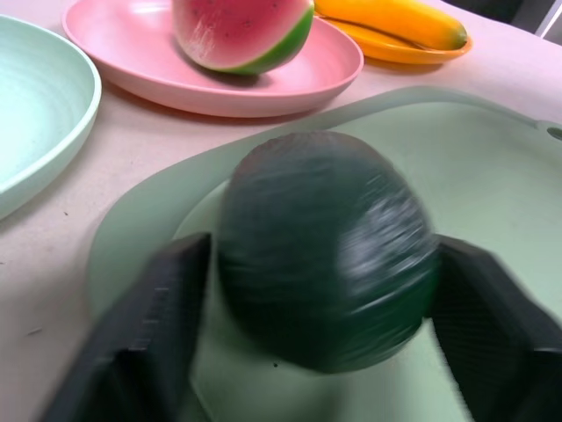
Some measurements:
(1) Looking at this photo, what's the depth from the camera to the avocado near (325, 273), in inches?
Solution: 3 in.
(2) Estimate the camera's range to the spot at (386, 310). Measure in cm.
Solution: 7 cm.
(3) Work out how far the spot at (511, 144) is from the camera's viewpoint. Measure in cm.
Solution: 23 cm.
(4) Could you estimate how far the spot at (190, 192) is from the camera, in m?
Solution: 0.15 m.
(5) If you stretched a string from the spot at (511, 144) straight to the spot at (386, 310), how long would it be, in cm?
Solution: 22 cm.
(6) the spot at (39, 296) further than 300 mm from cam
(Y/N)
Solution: N.
